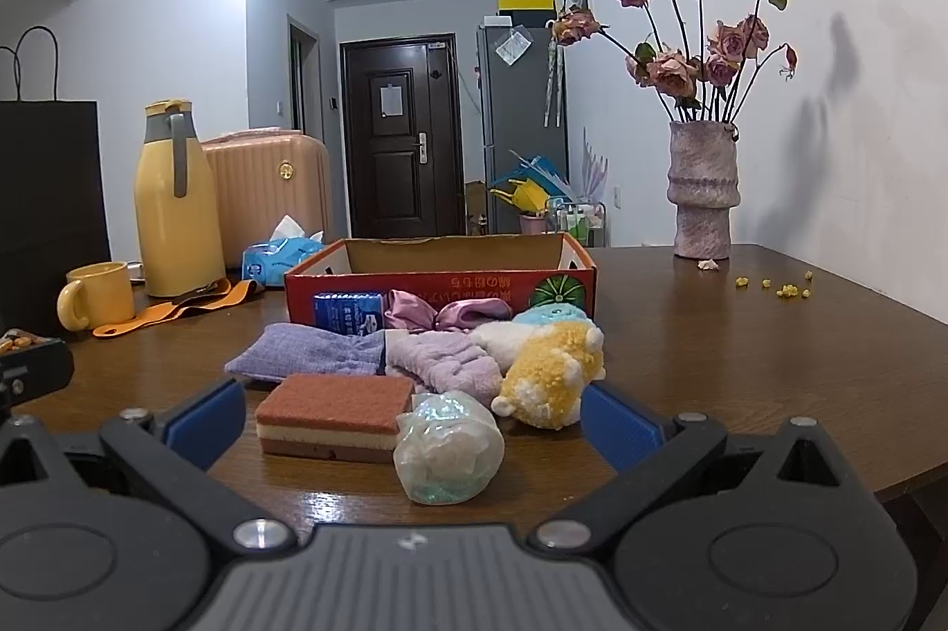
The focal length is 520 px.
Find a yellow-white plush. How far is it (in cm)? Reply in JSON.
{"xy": [553, 372], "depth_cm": 33.1}
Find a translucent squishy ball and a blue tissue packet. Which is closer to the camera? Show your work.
Translucent squishy ball: at (449, 448), depth ≈ 26.0 cm
Blue tissue packet: at (349, 310), depth ≈ 51.4 cm
Depths: 26.0 < 51.4
Closer to the camera: translucent squishy ball
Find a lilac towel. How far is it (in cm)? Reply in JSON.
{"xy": [445, 362], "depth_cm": 37.2}
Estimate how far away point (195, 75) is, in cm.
296.8
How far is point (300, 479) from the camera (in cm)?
30.0
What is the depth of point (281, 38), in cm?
353.2
